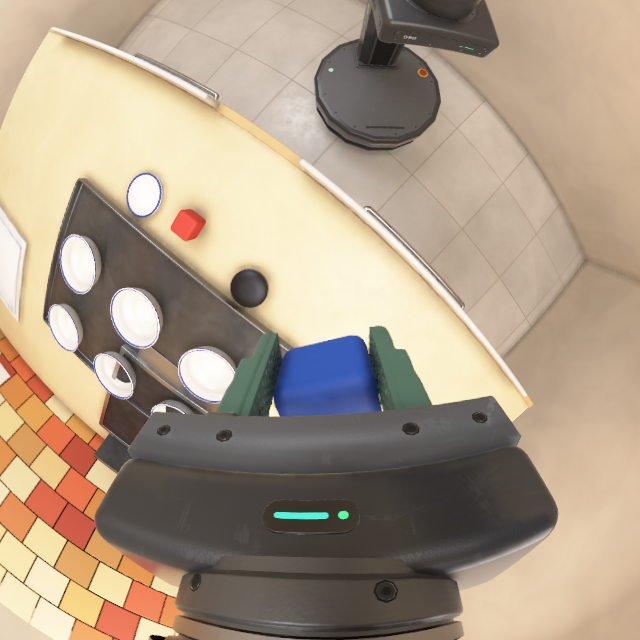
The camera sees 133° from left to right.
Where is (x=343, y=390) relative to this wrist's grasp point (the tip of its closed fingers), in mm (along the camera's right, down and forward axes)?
(8, 16, -46)

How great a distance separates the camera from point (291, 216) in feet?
1.65

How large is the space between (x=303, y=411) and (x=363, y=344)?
49mm

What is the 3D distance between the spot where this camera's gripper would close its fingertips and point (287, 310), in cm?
42.3

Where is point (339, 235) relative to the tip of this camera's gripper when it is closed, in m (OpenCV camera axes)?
(0.035, -0.177, 0.352)

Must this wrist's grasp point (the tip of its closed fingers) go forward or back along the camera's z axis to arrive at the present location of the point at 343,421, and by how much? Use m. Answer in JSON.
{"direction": "back", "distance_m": 0.091}

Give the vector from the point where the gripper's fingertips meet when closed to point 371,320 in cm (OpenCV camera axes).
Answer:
(10.7, -1.3, 42.0)

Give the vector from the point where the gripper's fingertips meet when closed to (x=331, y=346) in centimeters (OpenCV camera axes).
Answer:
(0.4, 0.0, -1.5)

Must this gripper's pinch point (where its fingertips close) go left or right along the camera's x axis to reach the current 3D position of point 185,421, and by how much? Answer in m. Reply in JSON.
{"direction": "left", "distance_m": 0.044}

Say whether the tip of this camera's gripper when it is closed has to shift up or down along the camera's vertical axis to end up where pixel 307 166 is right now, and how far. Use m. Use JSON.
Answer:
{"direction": "up", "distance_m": 0.265}

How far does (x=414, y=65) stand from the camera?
0.79 m

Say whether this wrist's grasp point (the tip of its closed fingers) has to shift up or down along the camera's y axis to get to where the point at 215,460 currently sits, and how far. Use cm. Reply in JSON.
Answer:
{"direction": "down", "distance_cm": 2.1}

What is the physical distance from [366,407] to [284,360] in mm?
53

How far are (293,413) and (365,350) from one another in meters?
0.05

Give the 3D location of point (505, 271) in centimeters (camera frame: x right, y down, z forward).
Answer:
(111.6, -29.2, 138.9)

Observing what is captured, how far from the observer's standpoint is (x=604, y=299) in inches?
41.24

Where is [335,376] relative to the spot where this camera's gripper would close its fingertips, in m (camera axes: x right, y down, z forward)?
(0.004, 0.011, -0.041)

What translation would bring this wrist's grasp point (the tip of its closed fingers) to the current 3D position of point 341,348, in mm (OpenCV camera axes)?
(9, 0, -20)

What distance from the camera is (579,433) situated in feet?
2.77

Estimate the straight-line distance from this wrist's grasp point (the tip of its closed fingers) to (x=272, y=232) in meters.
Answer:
0.41
